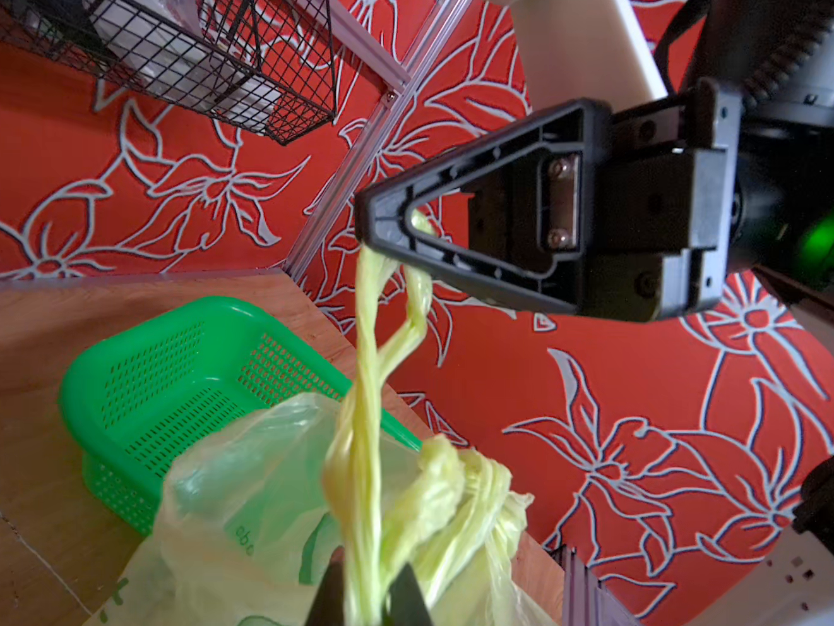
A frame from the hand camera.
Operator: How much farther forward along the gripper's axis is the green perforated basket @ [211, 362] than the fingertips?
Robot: 37.3 cm
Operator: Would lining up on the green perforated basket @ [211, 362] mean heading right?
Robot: no
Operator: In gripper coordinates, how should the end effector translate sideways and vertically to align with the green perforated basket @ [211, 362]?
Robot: left 18.9 cm and down 15.8 cm
